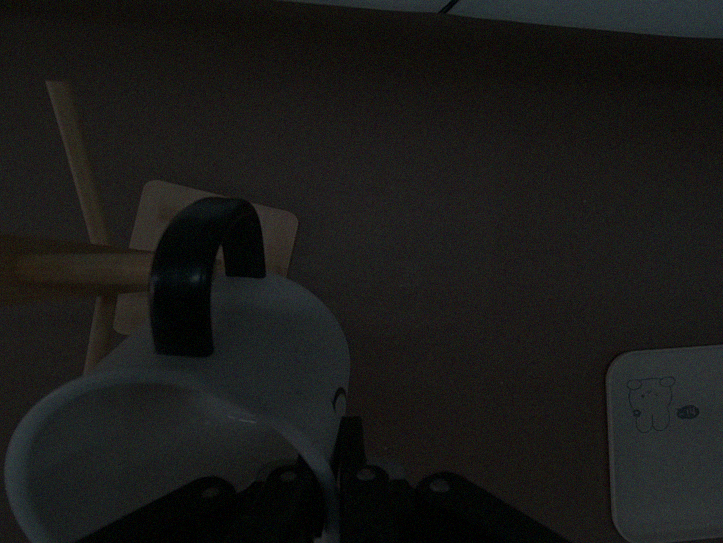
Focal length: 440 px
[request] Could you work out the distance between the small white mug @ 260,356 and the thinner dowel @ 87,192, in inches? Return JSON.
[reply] {"estimate_in": 6.2}
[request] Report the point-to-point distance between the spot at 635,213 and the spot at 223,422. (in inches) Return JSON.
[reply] {"estimate_in": 19.5}
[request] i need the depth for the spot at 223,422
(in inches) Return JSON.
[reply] {"estimate_in": 8.1}
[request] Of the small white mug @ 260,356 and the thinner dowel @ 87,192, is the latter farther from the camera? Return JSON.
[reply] {"estimate": true}
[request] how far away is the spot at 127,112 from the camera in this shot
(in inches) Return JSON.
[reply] {"estimate_in": 17.6}
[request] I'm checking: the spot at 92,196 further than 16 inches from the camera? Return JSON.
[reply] {"estimate": false}
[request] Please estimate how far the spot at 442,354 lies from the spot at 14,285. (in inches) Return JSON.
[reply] {"estimate_in": 15.5}
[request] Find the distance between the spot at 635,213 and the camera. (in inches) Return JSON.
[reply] {"estimate_in": 19.5}
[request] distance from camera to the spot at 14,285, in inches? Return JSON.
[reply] {"estimate_in": 5.9}
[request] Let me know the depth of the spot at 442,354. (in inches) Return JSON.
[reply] {"estimate_in": 18.8}
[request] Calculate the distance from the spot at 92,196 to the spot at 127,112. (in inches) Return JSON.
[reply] {"estimate_in": 11.1}
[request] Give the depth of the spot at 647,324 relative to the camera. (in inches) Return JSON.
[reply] {"estimate_in": 19.6}
